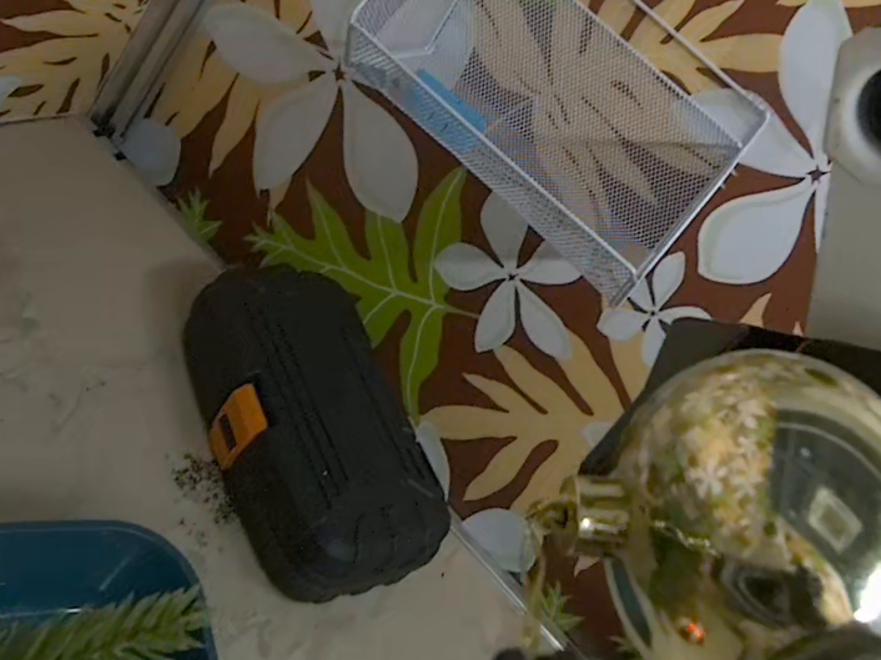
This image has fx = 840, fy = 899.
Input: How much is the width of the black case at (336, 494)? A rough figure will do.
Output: roughly 14 cm
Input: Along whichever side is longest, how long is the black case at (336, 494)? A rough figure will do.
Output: roughly 25 cm
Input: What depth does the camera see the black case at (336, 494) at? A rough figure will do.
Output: roughly 58 cm
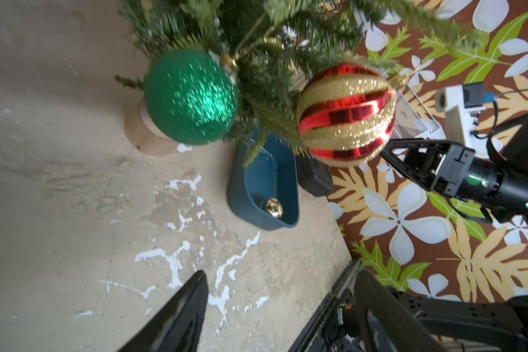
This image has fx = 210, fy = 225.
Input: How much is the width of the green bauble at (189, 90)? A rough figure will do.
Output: roughly 5 cm
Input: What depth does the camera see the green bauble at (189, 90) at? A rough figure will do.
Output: roughly 12 cm
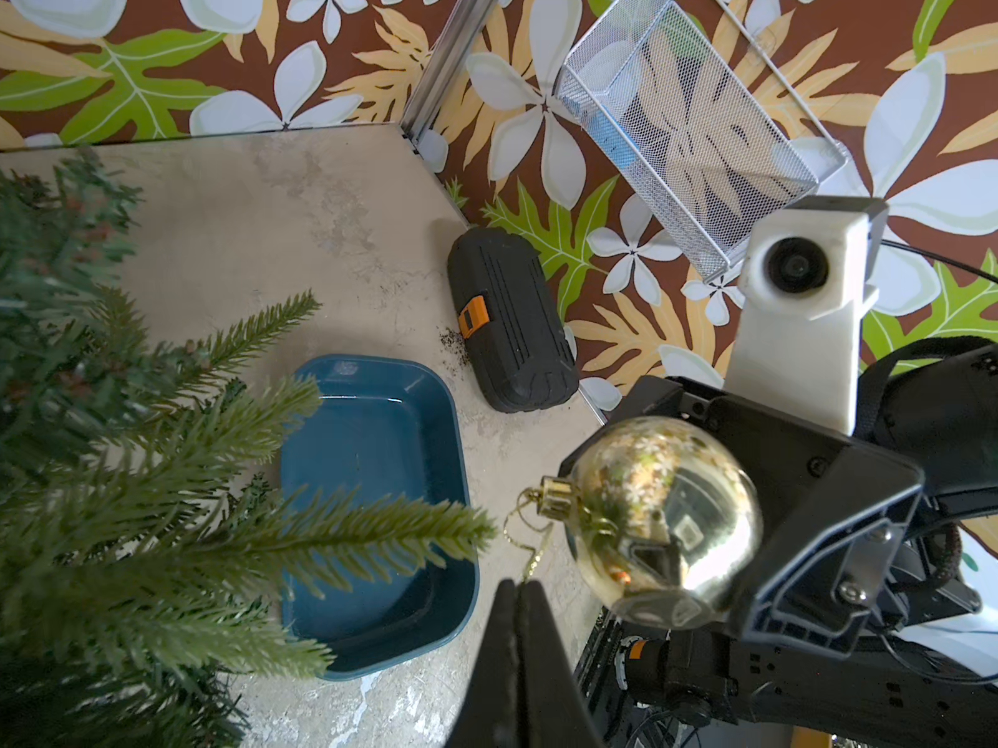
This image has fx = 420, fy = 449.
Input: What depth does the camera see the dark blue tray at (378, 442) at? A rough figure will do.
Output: roughly 45 cm
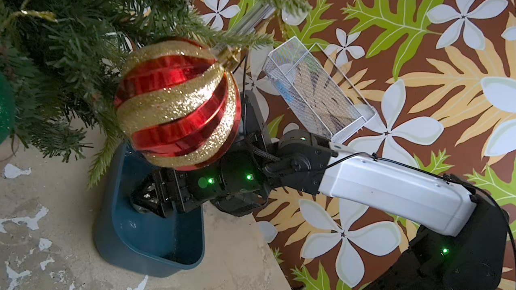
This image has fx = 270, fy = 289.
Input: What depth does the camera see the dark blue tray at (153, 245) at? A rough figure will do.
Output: roughly 45 cm
